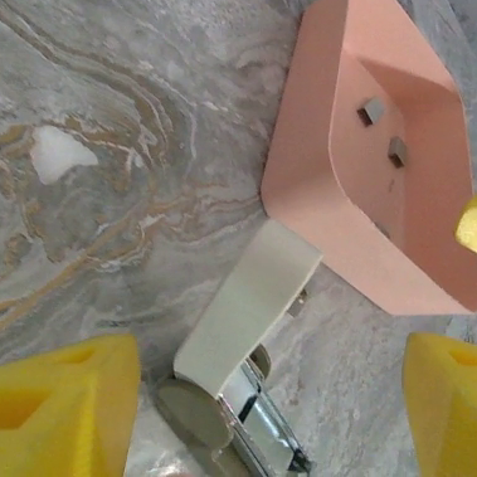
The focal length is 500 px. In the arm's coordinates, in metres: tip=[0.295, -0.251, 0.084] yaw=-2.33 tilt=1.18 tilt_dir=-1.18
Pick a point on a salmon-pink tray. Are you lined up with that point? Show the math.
Salmon-pink tray: at (334, 186)
Where the gripper would land if lowered vertically: (89, 398)
Error right in the image ~ 0.060 m
Error up in the image ~ 0.075 m
Image right, in the arm's axes = (cos(yaw), sin(yaw)) = (cos(-2.33), sin(-2.33)) = (-0.688, -0.725)
Image up, in the arm's axes = (-sin(yaw), cos(yaw)) = (0.725, -0.688)
Move = error right * image right + error up * image up = 0.060 * (-0.688, -0.725) + 0.075 * (0.725, -0.688) = (0.013, -0.095) m
Goal = tip + move = (0.295, -0.251) + (0.013, -0.095) = (0.308, -0.346) m
Length of the move = sqrt(0.013**2 + (-0.095)**2) = 0.096 m
Lined up (within 0.02 m)? 0.096 >= 0.02, so no
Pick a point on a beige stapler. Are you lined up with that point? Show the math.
Beige stapler: at (241, 332)
Where the gripper would land if lowered vertically: (89, 398)
Error right in the image ~ 0.008 m
Error up in the image ~ 0.010 m
Image right, in the arm's axes = (cos(yaw), sin(yaw)) = (cos(-2.33), sin(-2.33)) = (-0.688, -0.725)
Image up, in the arm's axes = (-sin(yaw), cos(yaw)) = (0.725, -0.688)
Move = error right * image right + error up * image up = 0.008 * (-0.688, -0.725) + 0.010 * (0.725, -0.688) = (0.002, -0.013) m
Goal = tip + move = (0.295, -0.251) + (0.002, -0.013) = (0.297, -0.264) m
Length of the move = sqrt(0.002**2 + (-0.013)**2) = 0.013 m
Lined up (within 0.02 m)? 0.013 < 0.02, so yes
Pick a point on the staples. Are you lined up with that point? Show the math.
Staples: at (371, 110)
Where the gripper would land if lowered vertically: (89, 398)
Error right in the image ~ 0.151 m
Error up in the image ~ 0.183 m
Image right, in the arm's axes = (cos(yaw), sin(yaw)) = (cos(-2.33), sin(-2.33)) = (-0.688, -0.725)
Image up, in the arm's axes = (-sin(yaw), cos(yaw)) = (0.725, -0.688)
Move = error right * image right + error up * image up = 0.151 * (-0.688, -0.725) + 0.183 * (0.725, -0.688) = (0.029, -0.235) m
Goal = tip + move = (0.295, -0.251) + (0.029, -0.235) = (0.324, -0.486) m
Length of the move = sqrt(0.029**2 + (-0.235)**2) = 0.237 m
Lined up (within 0.02 m)? 0.237 >= 0.02, so no
